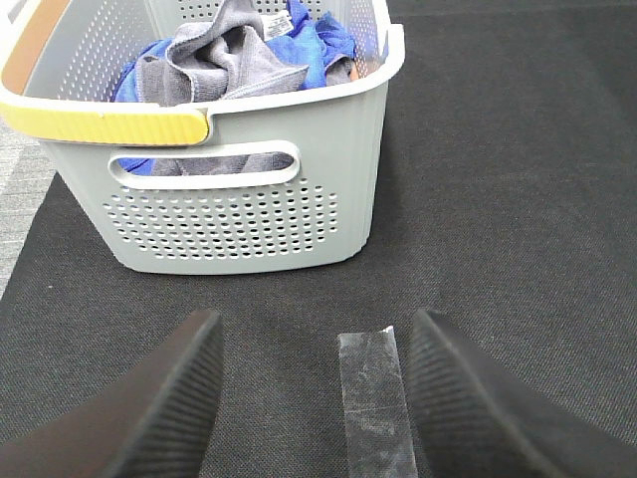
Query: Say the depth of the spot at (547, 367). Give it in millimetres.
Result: about 364 mm
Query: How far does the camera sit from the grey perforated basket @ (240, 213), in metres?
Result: about 0.357 m
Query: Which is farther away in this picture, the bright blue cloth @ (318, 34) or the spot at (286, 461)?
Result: the bright blue cloth @ (318, 34)
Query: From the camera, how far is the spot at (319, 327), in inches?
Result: about 15.4 in
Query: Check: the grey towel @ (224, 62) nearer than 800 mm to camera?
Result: yes
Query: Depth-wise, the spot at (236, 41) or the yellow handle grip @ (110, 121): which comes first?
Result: the yellow handle grip @ (110, 121)
